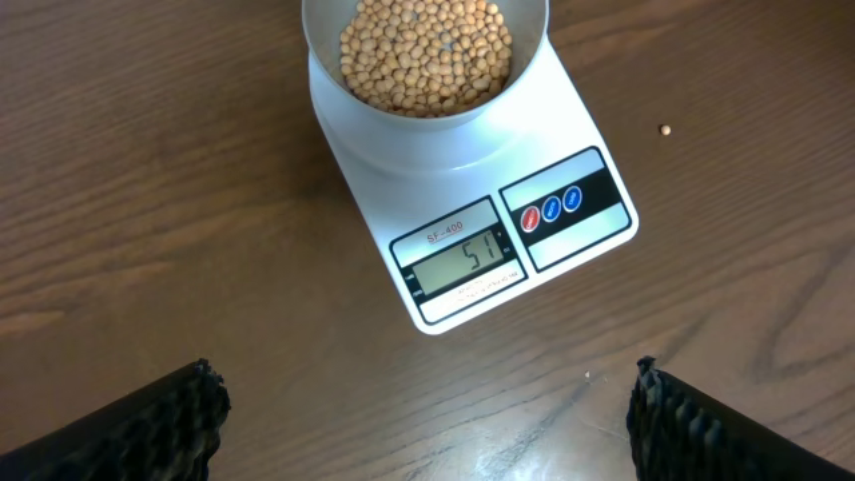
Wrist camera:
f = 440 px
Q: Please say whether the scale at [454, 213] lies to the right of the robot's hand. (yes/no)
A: Yes
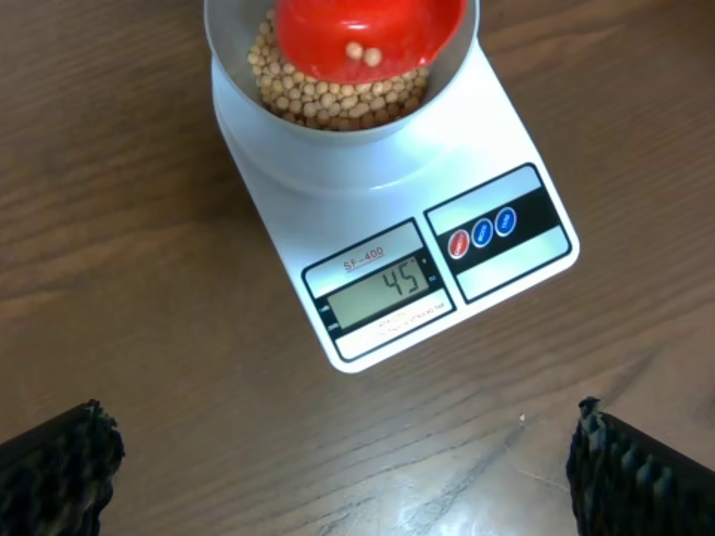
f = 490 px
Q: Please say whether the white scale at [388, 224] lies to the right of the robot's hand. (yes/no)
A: Yes
